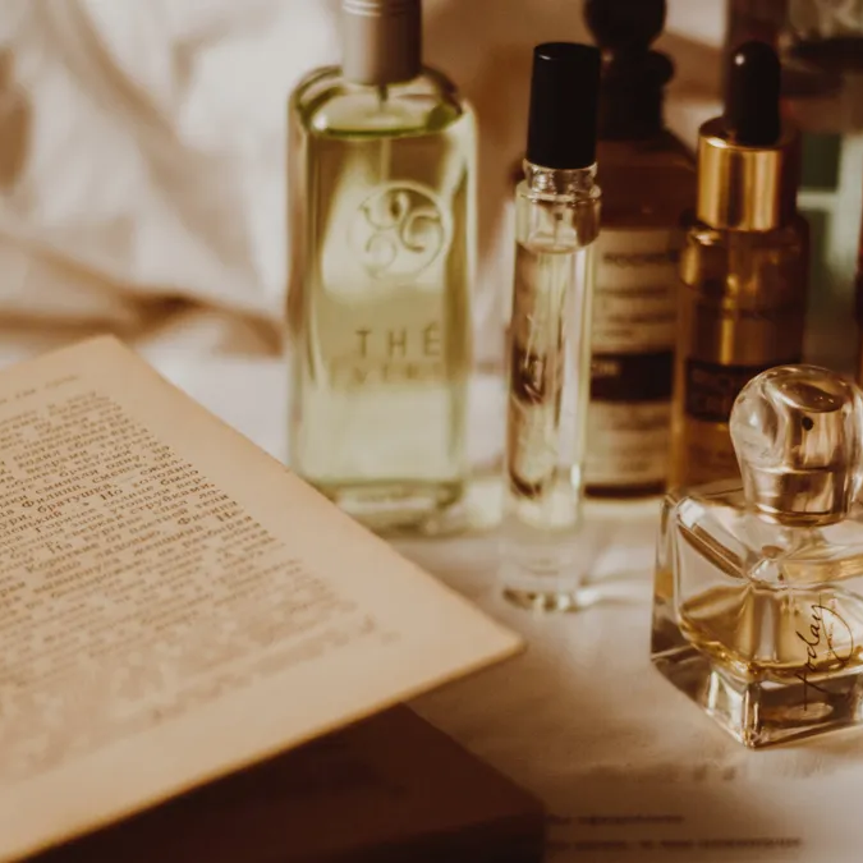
In camera coordinates, the faceted glass cap near (x=802, y=443) has a depth of 0.606 m.
The estimated depth of the amber dropper bottle near (x=737, y=269) from the camera is 0.682 m.
Measured from the camera, the glass rollerball vial is 0.660 m away.
